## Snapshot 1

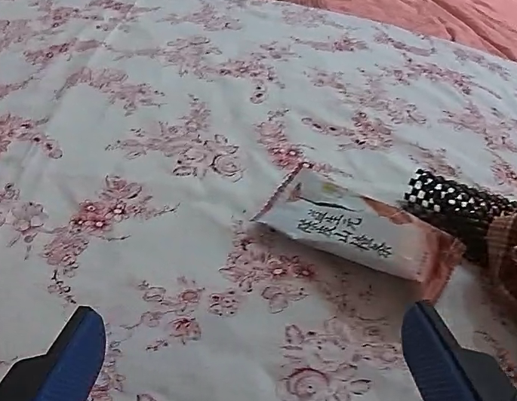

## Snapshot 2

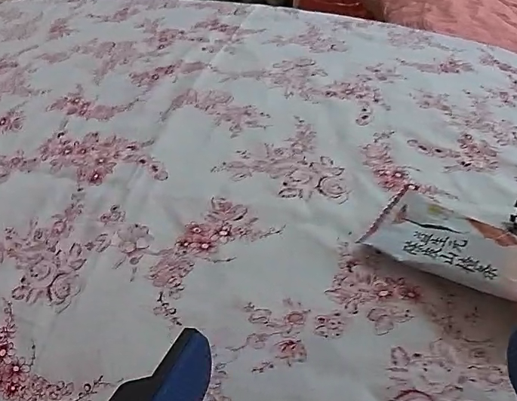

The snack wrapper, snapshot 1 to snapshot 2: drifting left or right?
right
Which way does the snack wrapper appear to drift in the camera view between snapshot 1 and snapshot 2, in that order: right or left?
right
